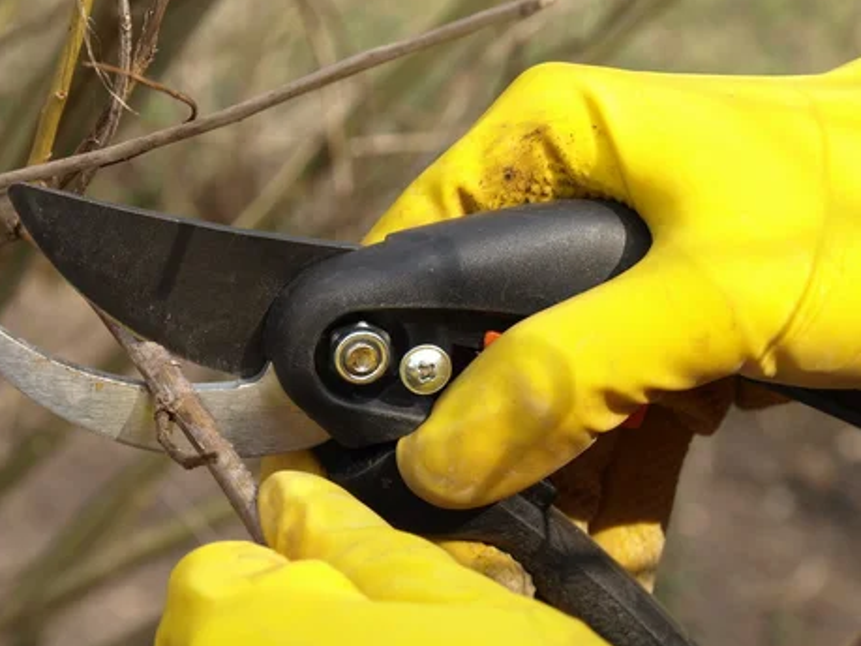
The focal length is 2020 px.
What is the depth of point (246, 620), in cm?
32.7
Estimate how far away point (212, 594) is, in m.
0.34
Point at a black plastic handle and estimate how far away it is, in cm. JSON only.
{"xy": [556, 575], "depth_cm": 40.1}
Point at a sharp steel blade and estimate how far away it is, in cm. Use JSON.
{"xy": [132, 402], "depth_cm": 39.2}
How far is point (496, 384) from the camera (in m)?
0.38
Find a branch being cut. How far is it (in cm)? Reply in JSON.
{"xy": [190, 423], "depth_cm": 36.6}
